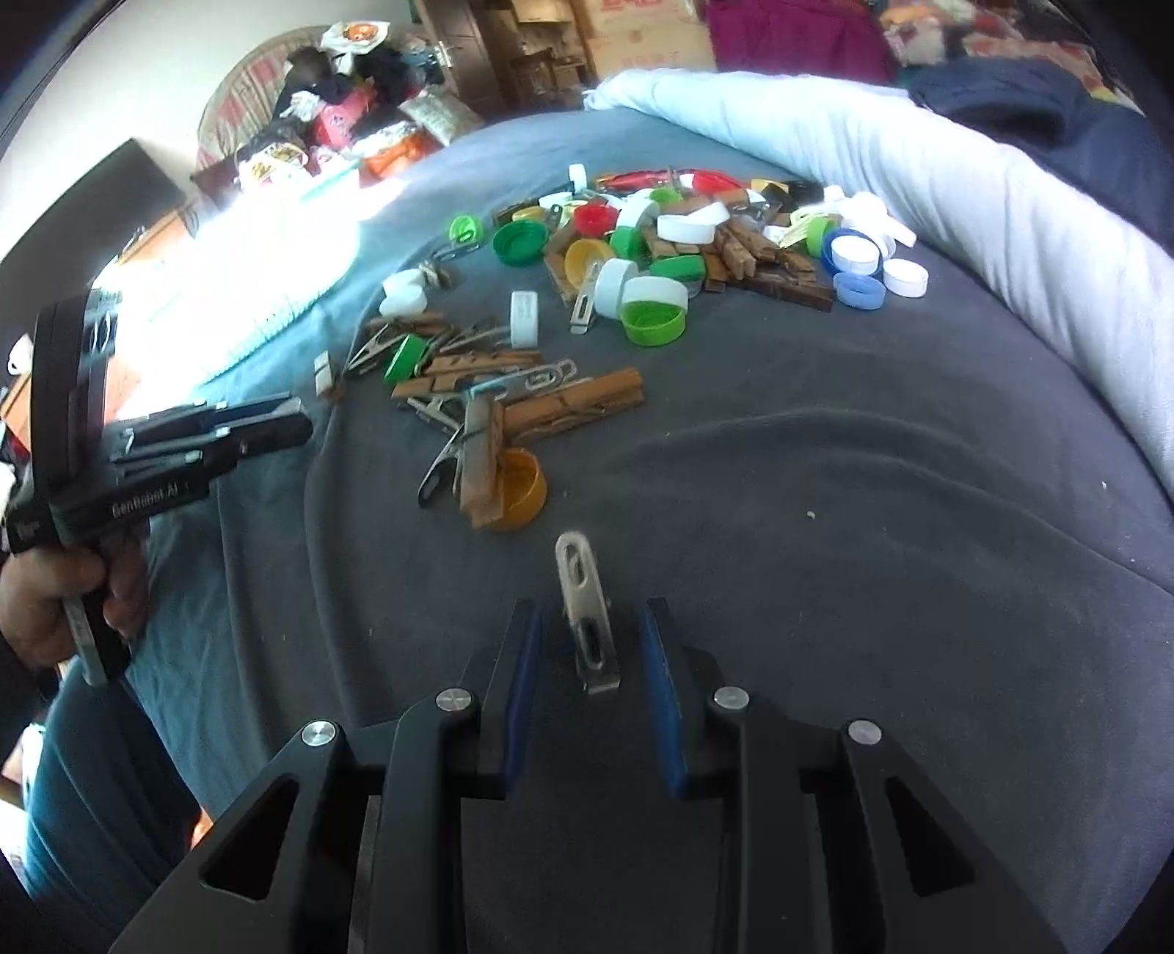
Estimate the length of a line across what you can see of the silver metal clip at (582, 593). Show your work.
Real size ≈ 4.7 cm
Endpoints: (571, 531), (602, 693)
Size in the image = √((602 - 571)² + (693 - 531)²) = 165 px
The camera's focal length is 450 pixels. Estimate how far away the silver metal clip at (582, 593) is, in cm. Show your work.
Distance from the camera = focal length × real size / size in the image = 450 × 4.7 / 165 = 12.8 cm
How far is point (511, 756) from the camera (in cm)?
6.5
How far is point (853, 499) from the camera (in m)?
0.131
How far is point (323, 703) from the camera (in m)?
0.125
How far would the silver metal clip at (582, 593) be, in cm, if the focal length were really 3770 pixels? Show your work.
Distance from the camera = focal length × real size / size in the image = 3770 × 4.7 / 165 = 107.4 cm
